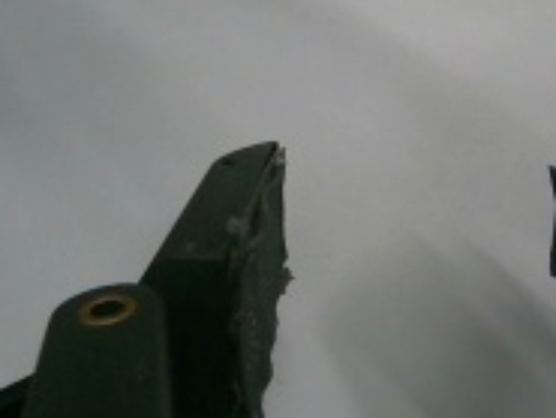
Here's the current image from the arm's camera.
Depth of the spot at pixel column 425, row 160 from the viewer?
approximately 14.0 cm

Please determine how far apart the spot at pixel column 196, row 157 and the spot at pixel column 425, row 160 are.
approximately 5.1 cm

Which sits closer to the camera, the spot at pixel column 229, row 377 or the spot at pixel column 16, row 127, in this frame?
the spot at pixel column 229, row 377

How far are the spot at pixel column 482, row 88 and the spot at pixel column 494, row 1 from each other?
approximately 3.3 cm

